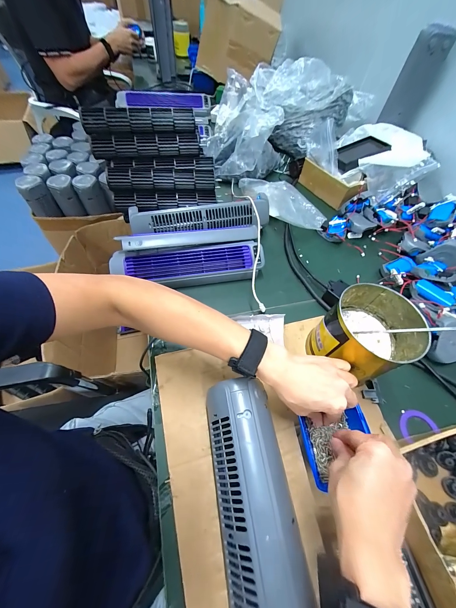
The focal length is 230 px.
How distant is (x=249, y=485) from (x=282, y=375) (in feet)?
0.387

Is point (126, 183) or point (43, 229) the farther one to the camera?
point (43, 229)

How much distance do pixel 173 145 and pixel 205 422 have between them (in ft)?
1.733

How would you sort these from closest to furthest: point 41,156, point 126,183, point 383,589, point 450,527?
point 383,589 < point 450,527 < point 126,183 < point 41,156

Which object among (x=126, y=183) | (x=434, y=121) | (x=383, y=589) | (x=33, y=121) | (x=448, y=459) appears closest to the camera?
(x=383, y=589)

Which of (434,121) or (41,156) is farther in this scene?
(41,156)

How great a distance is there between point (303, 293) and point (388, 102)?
2.126ft

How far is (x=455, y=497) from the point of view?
0.302 m

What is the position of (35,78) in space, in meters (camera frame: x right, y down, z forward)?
(-0.763, -0.893, 0.924)

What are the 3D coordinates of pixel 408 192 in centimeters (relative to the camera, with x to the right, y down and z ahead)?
(47.3, -29.1, 61.0)

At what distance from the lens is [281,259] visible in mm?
529

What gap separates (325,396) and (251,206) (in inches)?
16.31

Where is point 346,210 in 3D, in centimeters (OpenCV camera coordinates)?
(30.0, -23.7, 59.1)

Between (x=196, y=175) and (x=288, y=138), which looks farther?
(x=288, y=138)

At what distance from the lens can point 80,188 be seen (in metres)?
0.775

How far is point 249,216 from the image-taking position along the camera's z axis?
52.7 centimetres

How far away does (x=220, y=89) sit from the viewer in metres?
0.837

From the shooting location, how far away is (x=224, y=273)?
467 mm

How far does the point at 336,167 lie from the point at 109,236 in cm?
74.7

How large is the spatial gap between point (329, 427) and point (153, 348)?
0.300m

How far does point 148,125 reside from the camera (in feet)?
1.507

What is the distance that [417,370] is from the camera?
1.337 ft

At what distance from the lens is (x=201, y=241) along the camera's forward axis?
1.519 feet
